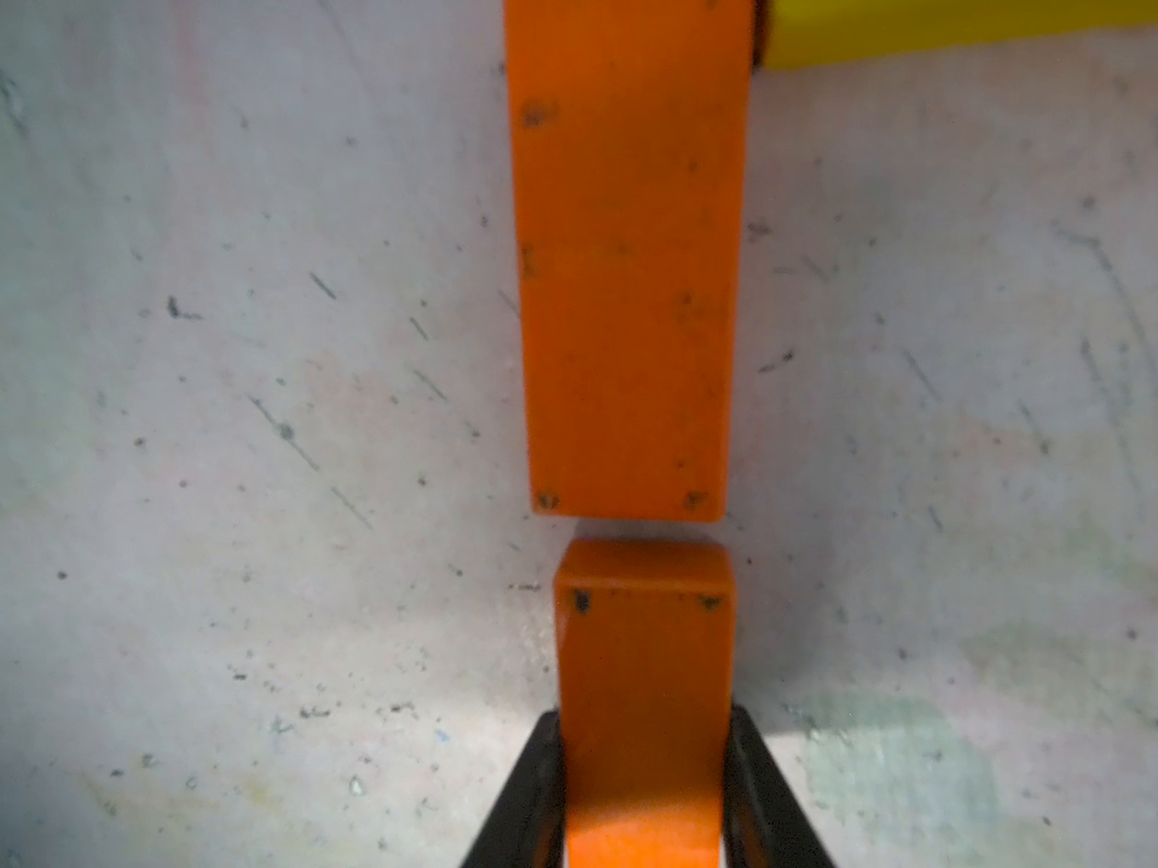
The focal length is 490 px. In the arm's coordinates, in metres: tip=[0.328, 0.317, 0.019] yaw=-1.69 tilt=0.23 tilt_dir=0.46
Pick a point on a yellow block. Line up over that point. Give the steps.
Yellow block: at (983, 30)
Where the gripper would land: (635, 728)
Offset right in the picture ≈ 0.044 m
Offset up in the picture ≈ 0.106 m
Picture right, in the arm's axes = (cos(yaw), sin(yaw)) = (cos(-1.69), sin(-1.69)) = (-0.119, -0.993)
Picture up, in the arm's axes = (-sin(yaw), cos(yaw)) = (0.993, -0.119)
Move = offset right × picture right + offset up × picture up = 0.044 × (-0.119, -0.993) + 0.106 × (0.993, -0.119) = (0.100, -0.056) m
New position = tip + move = (0.328, 0.317) + (0.100, -0.056) = (0.428, 0.261) m
Length of the move = √(0.100² + (-0.056)²) = 0.115 m
Already lined up (within 0.02 m)? 0.115 ≥ 0.02, so no
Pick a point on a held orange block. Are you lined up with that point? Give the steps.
Held orange block: at (645, 660)
Where the gripper would land: (635, 728)
Offset right in the picture ≈ 0.003 m
Offset up in the picture ≈ 0.023 m
Picture right, in the arm's axes = (cos(yaw), sin(yaw)) = (cos(-1.69), sin(-1.69)) = (-0.119, -0.993)
Picture up, in the arm's axes = (-sin(yaw), cos(yaw)) = (0.993, -0.119)
Move = offset right × picture right + offset up × picture up = 0.003 × (-0.119, -0.993) + 0.023 × (0.993, -0.119) = (0.022, -0.006) m
New position = tip + move = (0.328, 0.317) + (0.022, -0.006) = (0.350, 0.311) m
Length of the move = √(0.022² + (-0.006)²) = 0.023 m
Lined up (within 0.02 m)? 0.023 ≥ 0.02, so no
